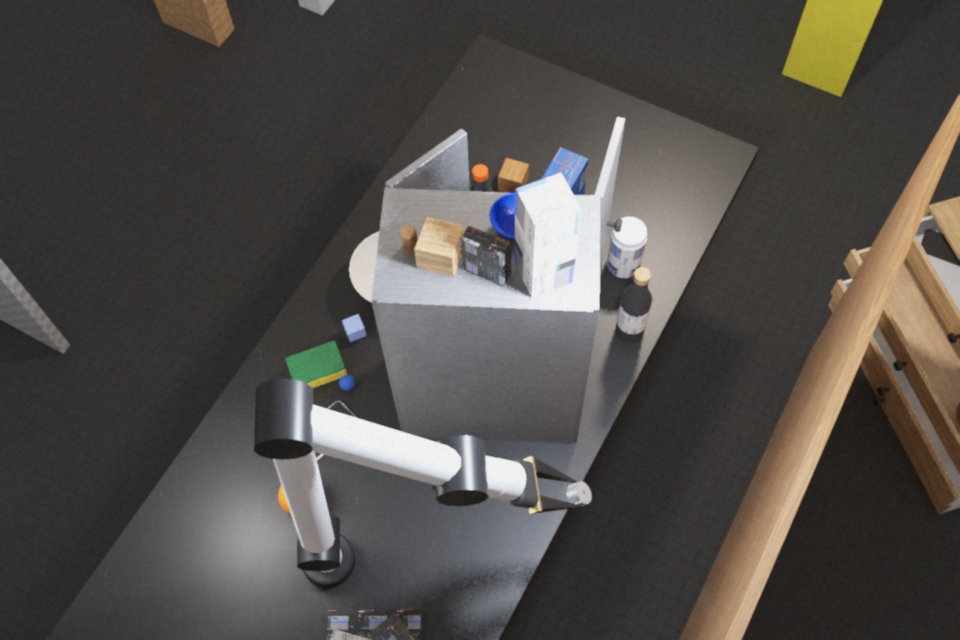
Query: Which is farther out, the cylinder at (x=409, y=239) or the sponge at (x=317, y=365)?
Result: sponge
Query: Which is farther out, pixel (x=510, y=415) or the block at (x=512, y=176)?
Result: block at (x=512, y=176)
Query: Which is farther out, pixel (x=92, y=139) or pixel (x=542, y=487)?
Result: pixel (x=92, y=139)
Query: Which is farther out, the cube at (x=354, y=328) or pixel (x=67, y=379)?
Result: pixel (x=67, y=379)
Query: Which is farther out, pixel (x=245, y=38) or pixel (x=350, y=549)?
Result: pixel (x=245, y=38)
